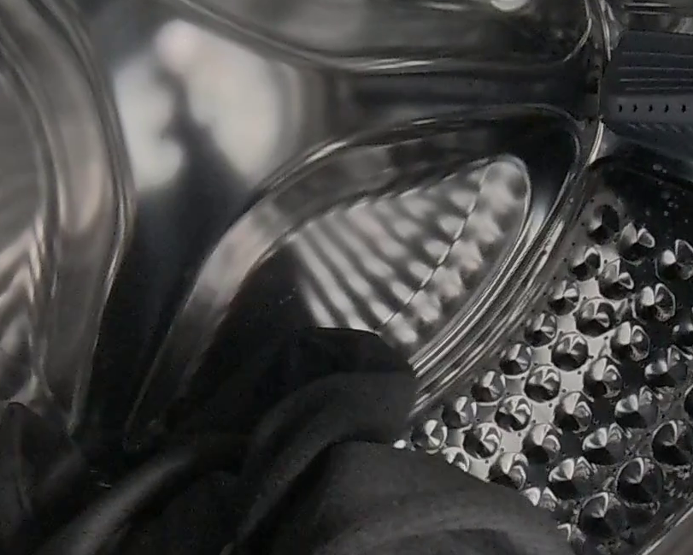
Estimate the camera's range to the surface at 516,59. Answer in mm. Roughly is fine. Around 240 millimetres.
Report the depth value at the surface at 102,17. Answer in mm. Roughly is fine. Estimated at 144 millimetres.
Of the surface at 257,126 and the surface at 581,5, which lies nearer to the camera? It looks like the surface at 257,126 is nearer.
